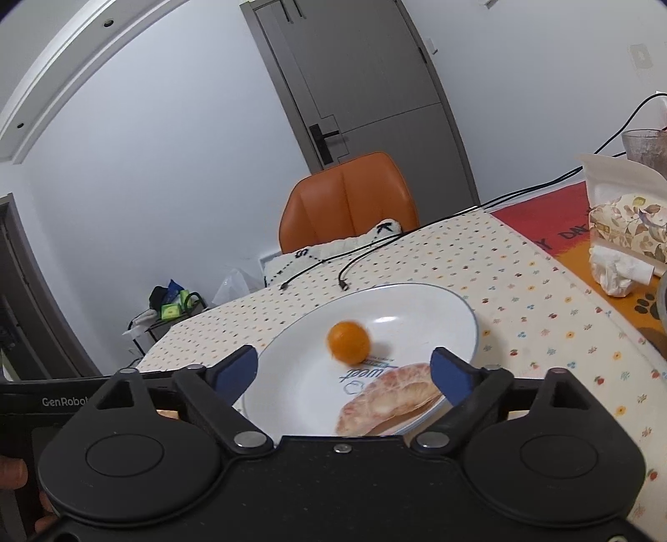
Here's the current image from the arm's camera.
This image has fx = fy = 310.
[INFO] pixel (245, 252) camera depth: 1901 mm
[INFO] pixel (209, 473) distance to camera: 44 mm
[INFO] pixel (302, 98) depth (from camera): 1550 mm
[INFO] closer: pixel (286, 353) or pixel (235, 42): Pixel (286, 353)
[INFO] pixel (497, 328)-pixel (555, 252) closer to camera: Pixel (497, 328)
